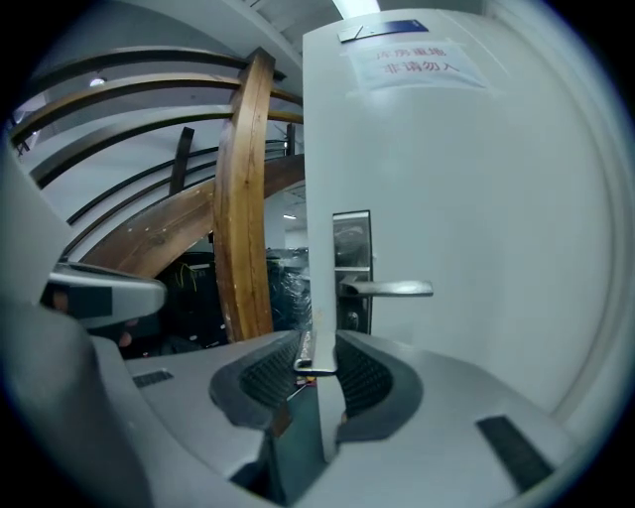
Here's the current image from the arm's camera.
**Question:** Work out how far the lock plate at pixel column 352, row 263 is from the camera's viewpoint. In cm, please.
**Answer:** 25.9 cm

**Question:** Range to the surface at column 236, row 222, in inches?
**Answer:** 18.2 in

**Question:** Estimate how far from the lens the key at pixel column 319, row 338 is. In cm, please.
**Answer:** 10.4 cm

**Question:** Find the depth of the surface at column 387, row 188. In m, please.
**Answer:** 0.228 m

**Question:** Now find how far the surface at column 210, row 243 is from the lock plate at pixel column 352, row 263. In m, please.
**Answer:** 1.121 m

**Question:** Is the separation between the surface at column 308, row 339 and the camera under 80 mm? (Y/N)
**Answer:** N

